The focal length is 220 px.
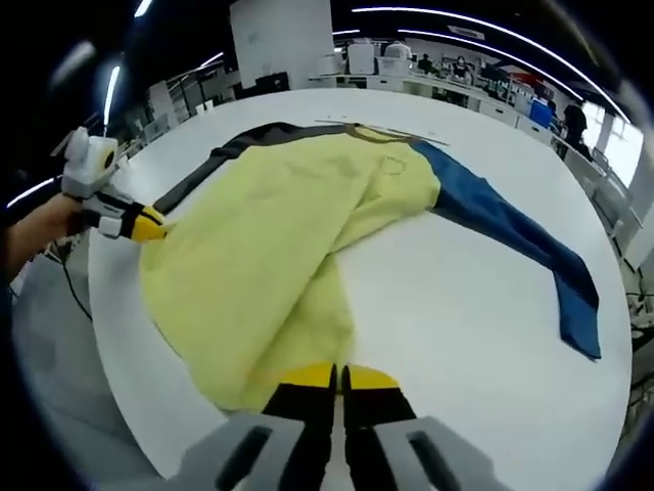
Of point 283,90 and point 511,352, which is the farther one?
point 283,90

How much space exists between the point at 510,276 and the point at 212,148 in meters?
0.596

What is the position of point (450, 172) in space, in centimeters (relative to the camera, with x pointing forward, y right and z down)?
(23.9, 15.1, -12.2)

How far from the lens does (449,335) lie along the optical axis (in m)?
0.128

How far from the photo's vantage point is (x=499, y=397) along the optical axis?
0.094 m

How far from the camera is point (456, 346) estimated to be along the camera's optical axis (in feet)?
0.403

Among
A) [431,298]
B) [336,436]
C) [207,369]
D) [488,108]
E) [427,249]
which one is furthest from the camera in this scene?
[488,108]

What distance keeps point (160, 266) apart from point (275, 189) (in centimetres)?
16.0

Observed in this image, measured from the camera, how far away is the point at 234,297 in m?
0.150

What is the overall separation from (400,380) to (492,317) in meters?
0.088

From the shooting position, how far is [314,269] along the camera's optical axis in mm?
159

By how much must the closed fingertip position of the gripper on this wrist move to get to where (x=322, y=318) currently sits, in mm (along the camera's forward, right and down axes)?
(12, -21, -19)

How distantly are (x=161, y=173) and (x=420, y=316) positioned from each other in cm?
62.3

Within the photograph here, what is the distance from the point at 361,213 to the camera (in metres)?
0.194

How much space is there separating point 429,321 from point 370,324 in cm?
4.2

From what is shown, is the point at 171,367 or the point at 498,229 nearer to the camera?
the point at 171,367

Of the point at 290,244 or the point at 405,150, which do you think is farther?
the point at 405,150

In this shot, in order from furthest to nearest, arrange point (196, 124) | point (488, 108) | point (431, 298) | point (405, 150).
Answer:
point (488, 108) > point (196, 124) > point (405, 150) > point (431, 298)

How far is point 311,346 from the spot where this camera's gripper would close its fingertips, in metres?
0.027

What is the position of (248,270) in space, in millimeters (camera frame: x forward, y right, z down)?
(165, -71, 6)

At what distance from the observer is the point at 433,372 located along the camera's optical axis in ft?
0.376

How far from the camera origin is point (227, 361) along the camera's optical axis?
118 millimetres

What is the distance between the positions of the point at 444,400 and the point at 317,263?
13.3 centimetres

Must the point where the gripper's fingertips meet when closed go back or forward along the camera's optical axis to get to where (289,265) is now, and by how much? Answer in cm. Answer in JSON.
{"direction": "forward", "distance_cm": 3.7}

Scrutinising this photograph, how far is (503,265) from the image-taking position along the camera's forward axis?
0.515 feet

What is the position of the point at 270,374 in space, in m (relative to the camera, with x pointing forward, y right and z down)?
(0.115, -0.041, 0.068)

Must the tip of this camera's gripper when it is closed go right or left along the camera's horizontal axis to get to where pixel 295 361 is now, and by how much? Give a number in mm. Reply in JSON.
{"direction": "left", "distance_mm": 36}
